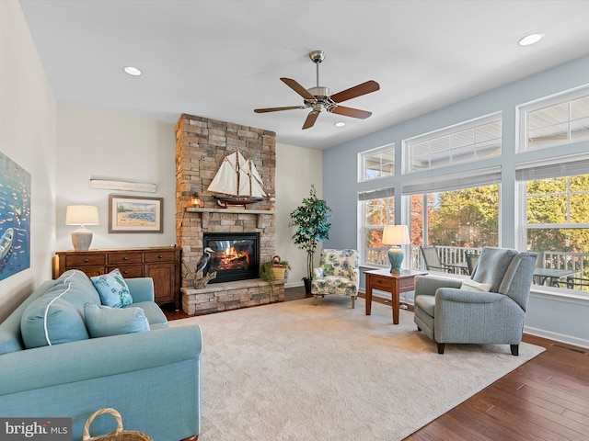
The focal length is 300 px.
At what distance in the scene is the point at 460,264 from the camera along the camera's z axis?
14.7ft

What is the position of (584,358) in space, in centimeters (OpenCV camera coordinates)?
(276, 132, 286)

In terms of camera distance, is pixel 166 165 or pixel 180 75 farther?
pixel 166 165

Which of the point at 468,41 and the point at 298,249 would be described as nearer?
the point at 468,41

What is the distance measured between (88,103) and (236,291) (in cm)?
349

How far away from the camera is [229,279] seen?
5156 millimetres

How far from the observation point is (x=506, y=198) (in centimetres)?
377

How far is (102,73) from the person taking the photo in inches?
135

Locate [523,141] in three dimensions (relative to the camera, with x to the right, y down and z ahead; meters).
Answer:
(2.80, -0.98, 3.68)

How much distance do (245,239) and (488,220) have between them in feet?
12.3

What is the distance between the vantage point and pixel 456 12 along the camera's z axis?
244 cm

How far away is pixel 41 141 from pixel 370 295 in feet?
14.3

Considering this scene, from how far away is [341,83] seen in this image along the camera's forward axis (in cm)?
365

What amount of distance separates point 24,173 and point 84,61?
1.48 meters

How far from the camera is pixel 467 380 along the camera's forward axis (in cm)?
245

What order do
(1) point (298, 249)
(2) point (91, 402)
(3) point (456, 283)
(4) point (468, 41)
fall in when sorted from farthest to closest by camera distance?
(1) point (298, 249) > (3) point (456, 283) > (4) point (468, 41) > (2) point (91, 402)

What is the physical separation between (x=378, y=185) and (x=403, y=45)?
2860 millimetres

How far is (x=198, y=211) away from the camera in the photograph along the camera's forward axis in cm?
471

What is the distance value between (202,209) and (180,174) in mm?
700

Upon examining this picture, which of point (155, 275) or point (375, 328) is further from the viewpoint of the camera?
point (155, 275)

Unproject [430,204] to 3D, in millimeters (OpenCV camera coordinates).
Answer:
(2166, -257, 4793)

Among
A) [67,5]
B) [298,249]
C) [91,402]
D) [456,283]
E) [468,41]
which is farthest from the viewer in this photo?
[298,249]

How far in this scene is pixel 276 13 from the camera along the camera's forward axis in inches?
96.7
